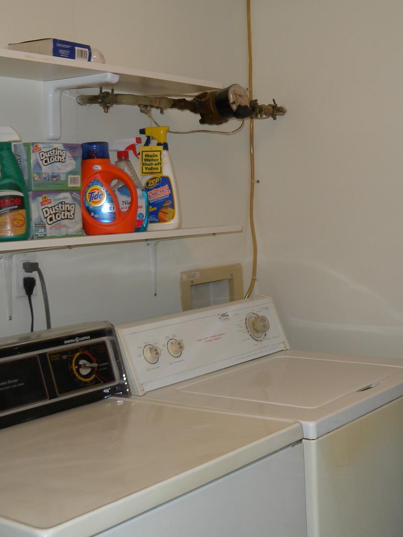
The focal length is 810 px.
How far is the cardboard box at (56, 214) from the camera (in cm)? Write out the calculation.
Edge pixels: (30, 214), (81, 214)
True size ≈ 12.1 cm
Apparent size = 81 - 30 = 51 px
Depth = focal length · true size / apparent size = 810 · 12.1 / 51 = 192.2 cm
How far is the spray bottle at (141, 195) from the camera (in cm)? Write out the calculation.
Edge pixels: (122, 147), (144, 231)
True size ≈ 24.1 cm
Apparent size = √((144 - 122)² + (231 - 147)²) = 87 px
Depth = focal length · true size / apparent size = 810 · 24.1 / 87 = 224.4 cm
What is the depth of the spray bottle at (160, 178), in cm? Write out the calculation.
Edge pixels: (149, 126), (165, 229)
True size ≈ 29.2 cm
Apparent size = √((165 - 149)² + (229 - 126)²) = 104 px
Depth = focal length · true size / apparent size = 810 · 29.2 / 104 = 227.4 cm
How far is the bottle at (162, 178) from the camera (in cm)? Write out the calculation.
Edge pixels: (149, 126), (164, 228)
True size ≈ 29.1 cm
Apparent size = √((164 - 149)² + (228 - 126)²) = 103 px
Depth = focal length · true size / apparent size = 810 · 29.1 / 103 = 228.8 cm
